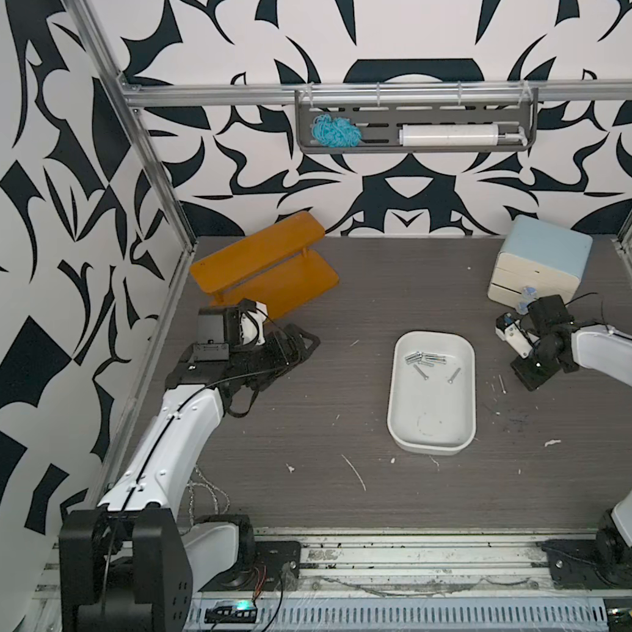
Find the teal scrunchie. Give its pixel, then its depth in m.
(337, 132), 0.919 m
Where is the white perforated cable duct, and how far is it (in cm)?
(283, 616), 71.1 cm
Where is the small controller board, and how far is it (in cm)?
(245, 612), 73.3 cm
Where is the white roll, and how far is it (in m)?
(411, 135), 0.916 m
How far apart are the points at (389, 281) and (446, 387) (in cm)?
29.6
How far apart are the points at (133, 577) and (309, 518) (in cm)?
44.1
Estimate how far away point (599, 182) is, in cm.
113.0
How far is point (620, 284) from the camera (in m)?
1.144
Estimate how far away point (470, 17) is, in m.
0.851
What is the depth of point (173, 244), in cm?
123.2
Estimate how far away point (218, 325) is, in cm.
64.8
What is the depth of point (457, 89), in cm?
92.3
